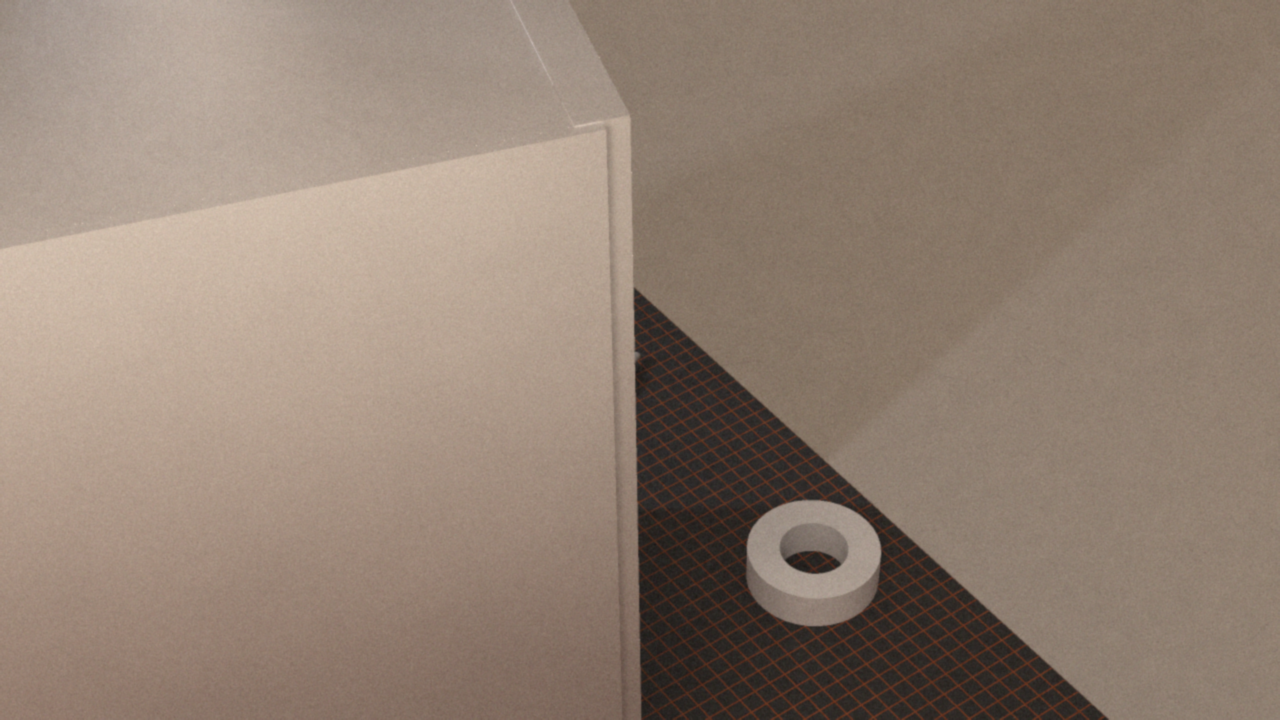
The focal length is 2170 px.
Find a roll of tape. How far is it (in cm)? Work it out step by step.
Position in the image: (808, 589)
Edge pixels: (747, 560), (879, 565)
Apparent size = √((879 - 747)² + (565 - 560)²) = 132 px
Actual size ≈ 6.1 cm
Distance = focal length · actual size / apparent size = 2170 · 6.1 / 132 = 100.3 cm
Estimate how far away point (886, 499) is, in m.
2.37
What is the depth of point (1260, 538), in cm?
231.8
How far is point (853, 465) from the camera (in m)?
2.41
